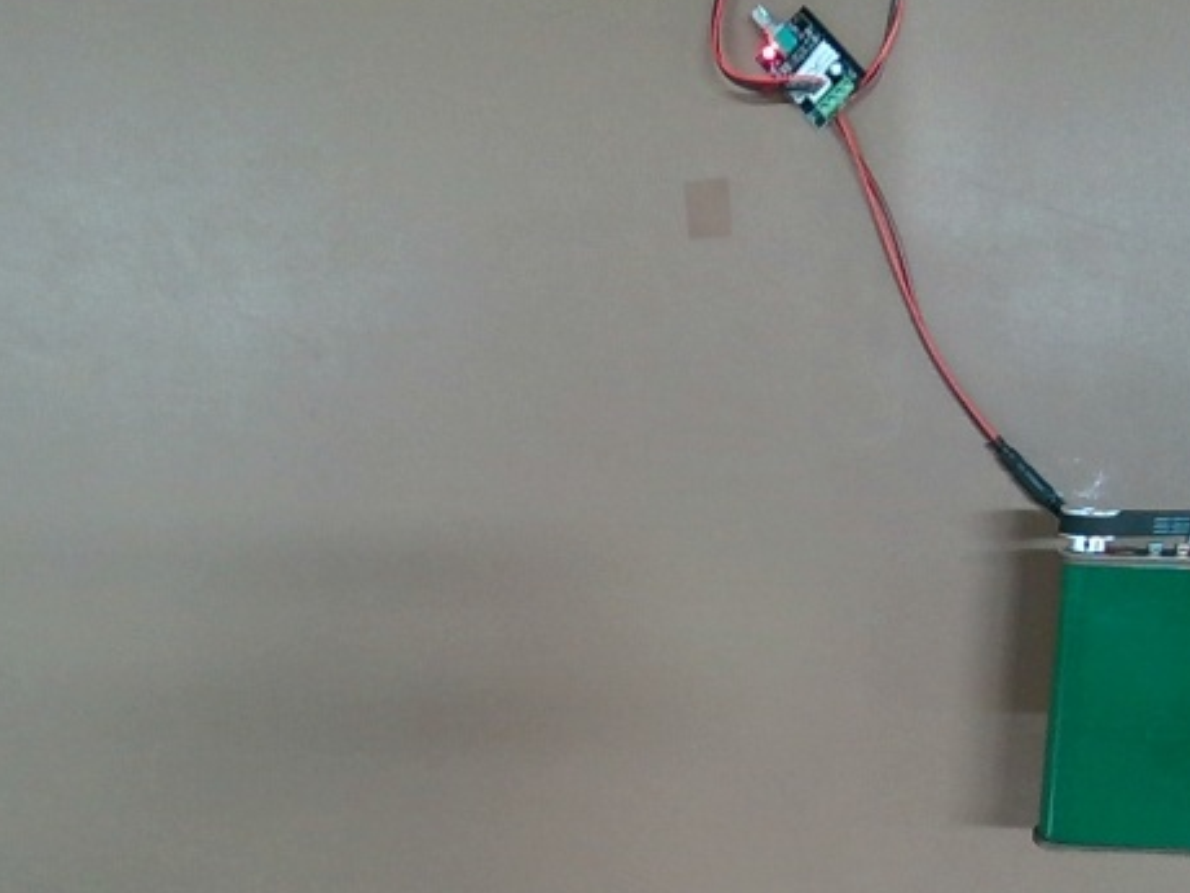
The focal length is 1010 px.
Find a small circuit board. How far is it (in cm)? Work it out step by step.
Location: (798, 50)
Edges: (757, 8), (844, 104)
Size in pixels = sqrt((844 - 757)^2 + (104 - 8)^2) = 130 px
Real size: about 6.6 cm
Depth = focal length * real size / size in pixels = 1010 * 6.6 / 130 = 51.3 cm
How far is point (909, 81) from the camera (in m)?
0.52
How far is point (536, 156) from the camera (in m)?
0.54
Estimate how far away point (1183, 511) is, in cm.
50.6
